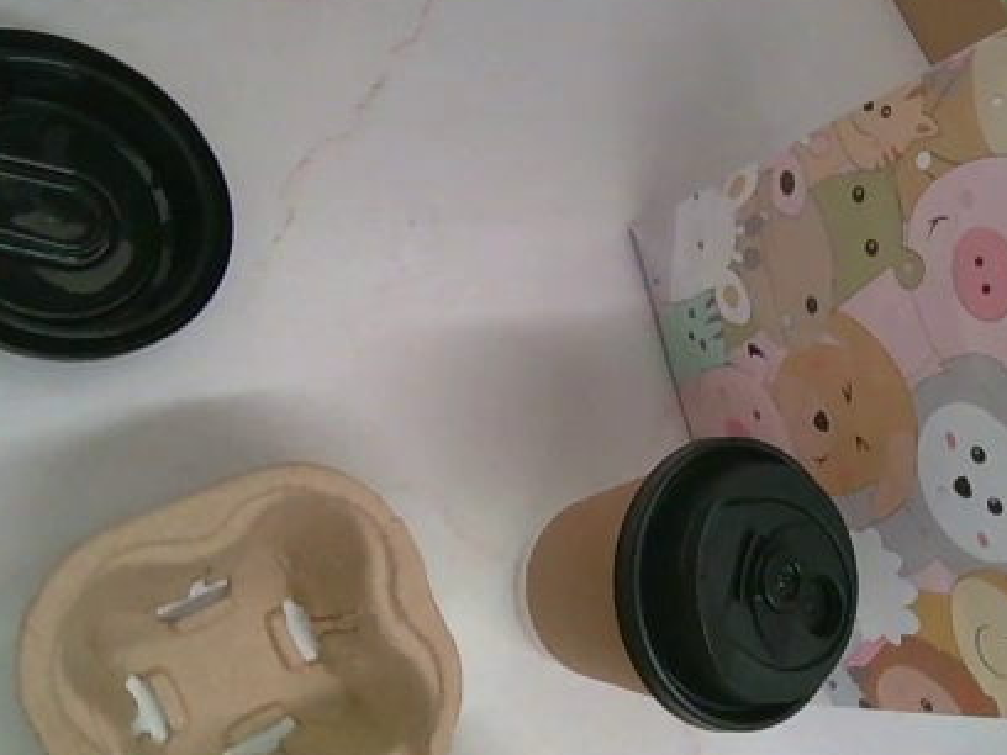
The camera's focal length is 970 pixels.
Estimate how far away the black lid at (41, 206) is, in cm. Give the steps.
True size ≈ 8.7 cm
Endpoints: (41, 35), (41, 354)
Size in the image = 354 - 35 = 319 px
Depth = focal length × true size / size in the image = 970 × 8.7 / 319 = 26.5 cm
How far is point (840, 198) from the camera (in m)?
0.313
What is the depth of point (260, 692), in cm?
29.1
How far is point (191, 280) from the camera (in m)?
0.280
